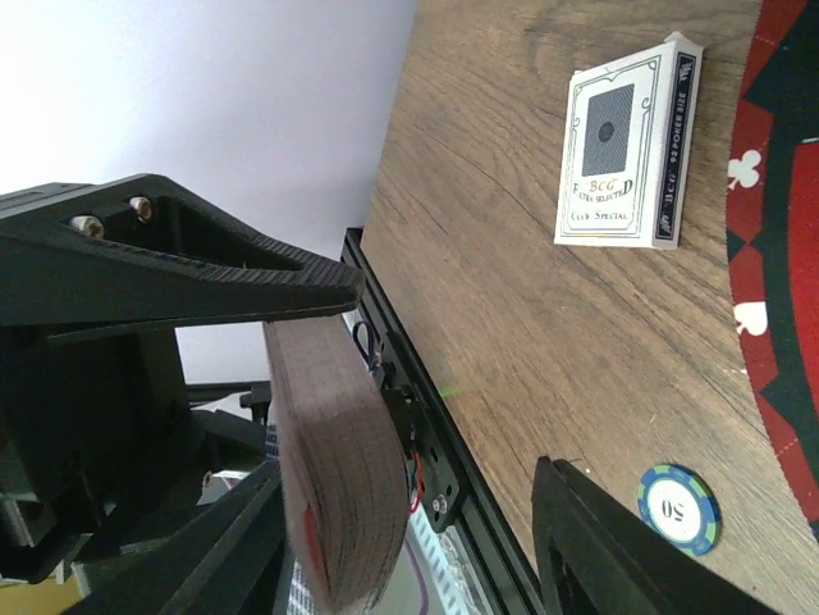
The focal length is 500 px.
<question>Of right or left, which half of the picture lacks the white card box located at (x=632, y=105)?</question>
<answer>left</answer>
<question>From the camera's perspective, should a hand pushing the chip located at (x=678, y=505) sideways away from the gripper start on its left or right side?</question>
<answer>left</answer>
